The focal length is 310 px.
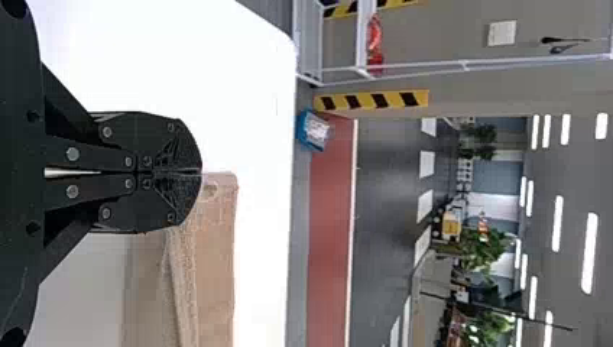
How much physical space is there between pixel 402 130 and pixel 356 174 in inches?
84.29

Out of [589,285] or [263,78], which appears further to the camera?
[589,285]

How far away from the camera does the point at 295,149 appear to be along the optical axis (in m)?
2.146

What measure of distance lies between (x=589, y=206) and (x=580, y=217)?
0.440 metres

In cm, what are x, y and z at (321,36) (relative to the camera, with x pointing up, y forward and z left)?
(94.6, 218.3, -10.5)

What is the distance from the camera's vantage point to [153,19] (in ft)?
1.124

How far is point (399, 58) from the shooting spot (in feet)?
6.440

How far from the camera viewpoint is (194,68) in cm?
39.1

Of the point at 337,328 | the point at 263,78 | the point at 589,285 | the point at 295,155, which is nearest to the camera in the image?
the point at 263,78

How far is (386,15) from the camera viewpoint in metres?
1.988

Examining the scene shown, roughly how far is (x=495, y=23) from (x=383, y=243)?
3240 millimetres

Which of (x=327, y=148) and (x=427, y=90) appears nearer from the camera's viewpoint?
(x=427, y=90)

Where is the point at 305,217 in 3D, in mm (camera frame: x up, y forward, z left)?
(-338, 2332, 7)

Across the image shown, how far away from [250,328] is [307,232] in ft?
6.080

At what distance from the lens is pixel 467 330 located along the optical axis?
11399 mm

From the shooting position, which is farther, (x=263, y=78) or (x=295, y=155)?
(x=295, y=155)

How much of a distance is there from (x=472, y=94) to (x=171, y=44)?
5.979 feet

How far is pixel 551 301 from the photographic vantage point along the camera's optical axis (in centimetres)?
700.3

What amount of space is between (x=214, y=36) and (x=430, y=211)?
336.46 inches

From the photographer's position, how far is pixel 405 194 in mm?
5390

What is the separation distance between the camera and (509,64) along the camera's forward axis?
1.661 m

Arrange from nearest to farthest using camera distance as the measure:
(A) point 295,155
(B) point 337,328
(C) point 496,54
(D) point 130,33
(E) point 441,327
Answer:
1. (D) point 130,33
2. (C) point 496,54
3. (A) point 295,155
4. (B) point 337,328
5. (E) point 441,327

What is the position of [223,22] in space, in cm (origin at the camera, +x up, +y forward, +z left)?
(20.5, 42.7, 11.4)
